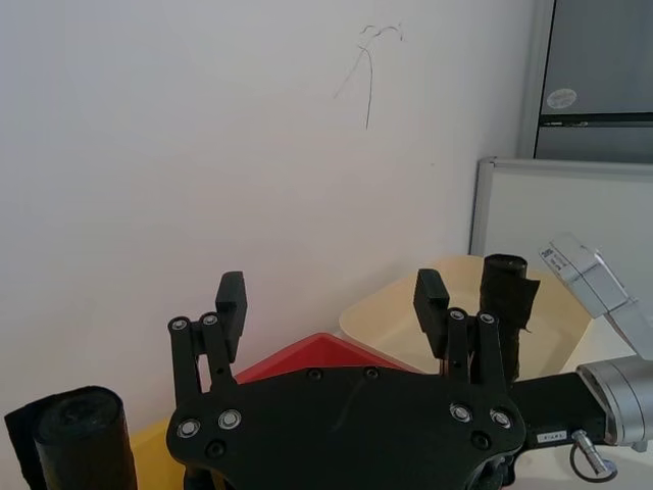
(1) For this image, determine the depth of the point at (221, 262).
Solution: Its depth is about 438 millimetres.
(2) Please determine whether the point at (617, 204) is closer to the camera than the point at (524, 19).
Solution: Yep.
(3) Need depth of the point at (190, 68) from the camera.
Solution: 367 millimetres or so.
